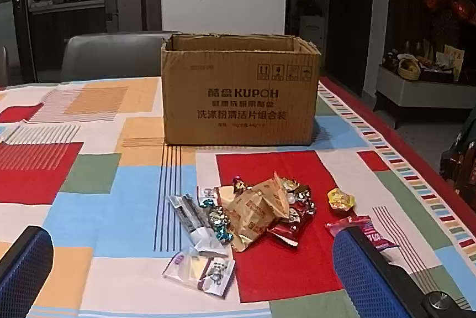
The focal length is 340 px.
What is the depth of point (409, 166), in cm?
45.5
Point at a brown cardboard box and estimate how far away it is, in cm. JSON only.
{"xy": [228, 89], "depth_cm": 48.7}
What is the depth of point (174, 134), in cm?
52.4
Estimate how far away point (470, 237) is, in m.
0.30
